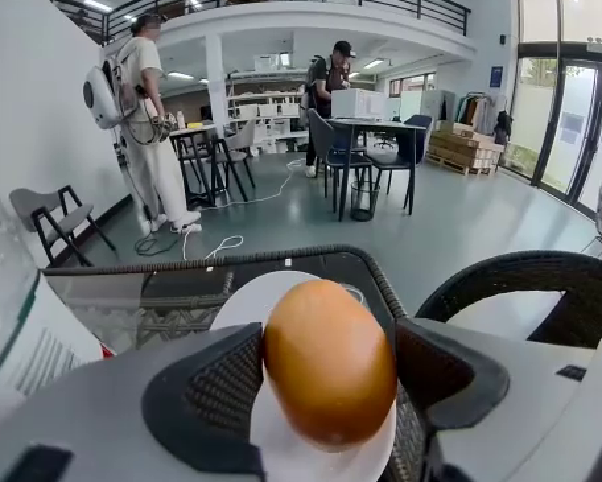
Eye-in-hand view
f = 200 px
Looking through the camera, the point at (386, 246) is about 1.21 m away.
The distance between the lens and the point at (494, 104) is 2.07 m.
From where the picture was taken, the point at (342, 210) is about 1.45 m away.
